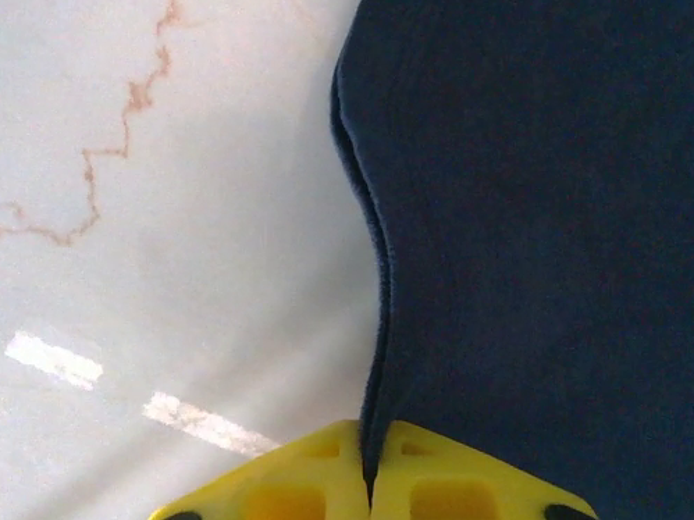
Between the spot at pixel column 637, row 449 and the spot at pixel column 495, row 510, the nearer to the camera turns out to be the spot at pixel column 495, row 510.
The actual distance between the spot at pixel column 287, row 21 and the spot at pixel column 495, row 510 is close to 13 centimeters.
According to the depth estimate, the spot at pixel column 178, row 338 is 16 centimeters from the camera.
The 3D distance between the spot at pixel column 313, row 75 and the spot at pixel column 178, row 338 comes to 9 centimeters.
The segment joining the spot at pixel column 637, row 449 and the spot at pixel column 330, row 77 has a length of 16 centimeters.
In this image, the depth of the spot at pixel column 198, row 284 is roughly 16 centimeters.
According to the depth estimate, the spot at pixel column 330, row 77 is 16 centimeters from the camera.
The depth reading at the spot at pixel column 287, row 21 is 15 centimeters.
